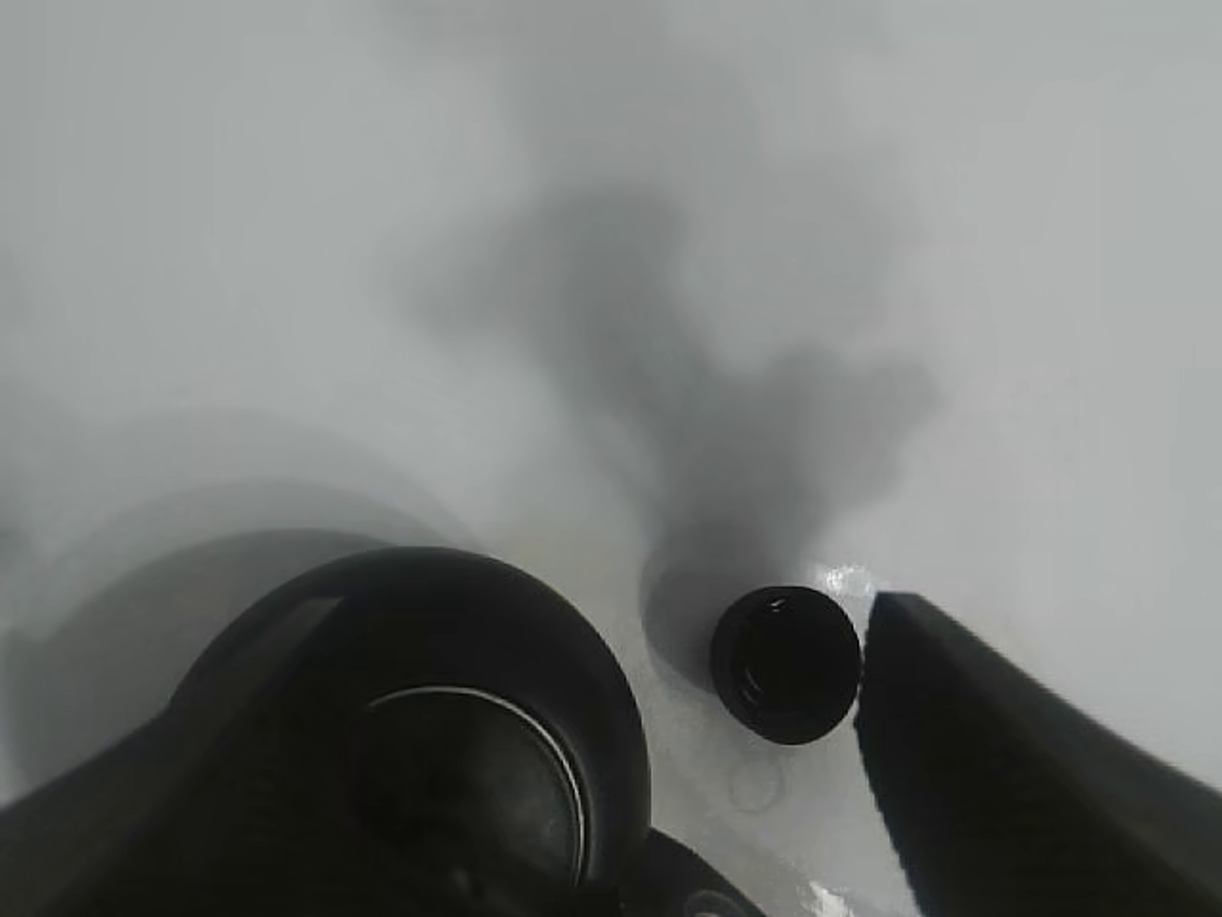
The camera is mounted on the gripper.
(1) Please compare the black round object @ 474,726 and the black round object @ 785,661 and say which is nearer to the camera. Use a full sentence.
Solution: The black round object @ 474,726 and the black round object @ 785,661 differ in depth, and the closer of them is the black round object @ 474,726.
